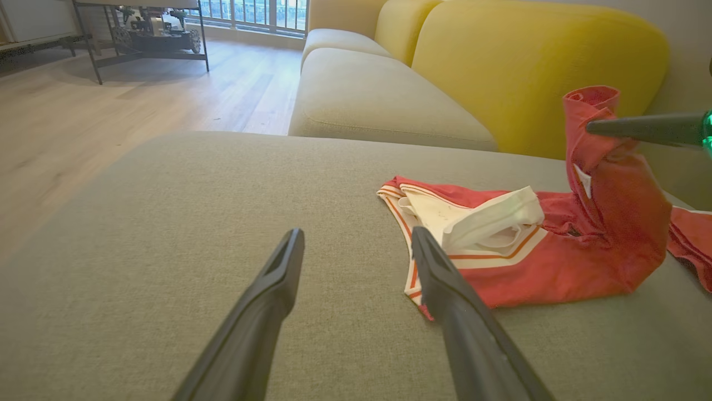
- Tell me how far into the scene point [552, 77] sits, measured from the camera.
[a] 1454 mm [b] 629 mm [c] 957 mm
- b
- Camera distance of point [463, 146]?
[a] 708 mm [b] 446 mm
- a
- If I'm looking through this camera, how far away is point [175, 125]?
[a] 1246 mm [b] 691 mm
- a
- Range to point [400, 289]?
[a] 407 mm [b] 235 mm
- b
- Which of point [610, 81] and point [79, 232] is the camera farther from?
[a] point [79, 232] [b] point [610, 81]
- b
- depth from camera for point [564, 265]
[a] 443 mm [b] 266 mm
- b
